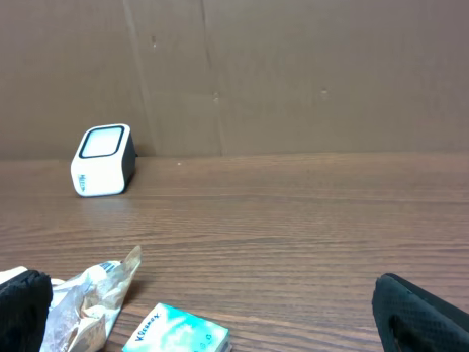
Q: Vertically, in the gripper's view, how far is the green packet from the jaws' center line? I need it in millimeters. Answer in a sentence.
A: That's 159 mm down, gripper frame.
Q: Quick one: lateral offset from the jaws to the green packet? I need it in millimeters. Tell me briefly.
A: Close to 37 mm to the left.
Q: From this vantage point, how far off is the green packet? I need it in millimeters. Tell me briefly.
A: 265 mm.
